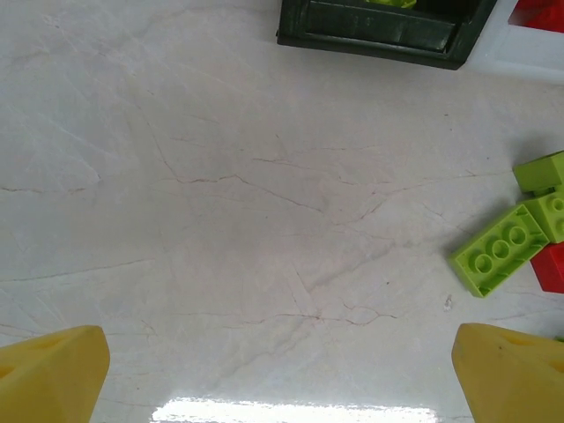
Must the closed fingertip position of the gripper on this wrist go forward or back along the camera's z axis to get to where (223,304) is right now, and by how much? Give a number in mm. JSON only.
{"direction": "forward", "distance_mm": 117}

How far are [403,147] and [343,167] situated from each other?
4.6 centimetres

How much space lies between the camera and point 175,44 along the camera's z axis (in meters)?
0.23

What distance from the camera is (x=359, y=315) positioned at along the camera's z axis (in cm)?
21.9

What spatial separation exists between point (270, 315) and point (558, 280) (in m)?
0.19

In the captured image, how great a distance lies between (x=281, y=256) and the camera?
0.715 ft

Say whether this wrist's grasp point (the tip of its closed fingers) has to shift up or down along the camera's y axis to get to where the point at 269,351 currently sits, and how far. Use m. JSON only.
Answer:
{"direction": "down", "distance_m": 0.049}

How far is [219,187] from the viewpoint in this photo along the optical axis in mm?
218

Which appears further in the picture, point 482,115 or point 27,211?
point 482,115

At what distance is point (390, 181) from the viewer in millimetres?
234

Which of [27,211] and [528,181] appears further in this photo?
[528,181]

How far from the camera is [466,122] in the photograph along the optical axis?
0.25m

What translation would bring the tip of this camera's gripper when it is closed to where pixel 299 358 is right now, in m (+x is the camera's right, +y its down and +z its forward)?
(0.013, 0.054, 0.118)

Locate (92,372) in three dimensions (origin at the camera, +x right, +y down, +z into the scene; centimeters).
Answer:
(-4.6, 4.0, 8.6)

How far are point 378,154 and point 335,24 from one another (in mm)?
86

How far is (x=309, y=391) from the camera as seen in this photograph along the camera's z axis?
0.21 m

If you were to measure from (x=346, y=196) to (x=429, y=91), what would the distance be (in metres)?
0.10

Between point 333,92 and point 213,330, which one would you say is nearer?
point 213,330

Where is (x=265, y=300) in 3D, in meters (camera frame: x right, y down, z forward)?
(-0.007, 0.054, 0.213)

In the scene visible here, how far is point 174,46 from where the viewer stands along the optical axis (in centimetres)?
22.6

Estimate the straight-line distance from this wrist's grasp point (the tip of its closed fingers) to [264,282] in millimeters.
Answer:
122

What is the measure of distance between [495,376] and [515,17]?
288 mm

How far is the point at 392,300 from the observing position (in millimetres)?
223

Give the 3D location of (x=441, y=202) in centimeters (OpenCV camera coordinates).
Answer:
(11.3, -0.7, 23.6)

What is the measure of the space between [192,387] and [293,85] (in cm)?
20.0
